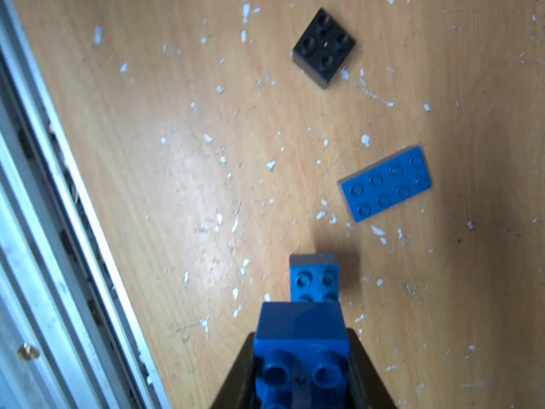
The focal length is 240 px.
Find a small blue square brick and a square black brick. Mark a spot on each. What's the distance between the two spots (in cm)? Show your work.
Small blue square brick: at (301, 342), depth ≈ 7.2 cm
Square black brick: at (322, 49), depth ≈ 16.0 cm
Gap across the image ≈ 14.0 cm
Depth gap = 16.0 - 7.2 = 8.8 cm
Straight-line distance = √(gap across the image² + depth gap²) = √(14.0² + 8.8²) = 16.5 cm
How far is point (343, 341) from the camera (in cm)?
7.1
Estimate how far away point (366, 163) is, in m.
0.19
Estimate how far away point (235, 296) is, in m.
0.21
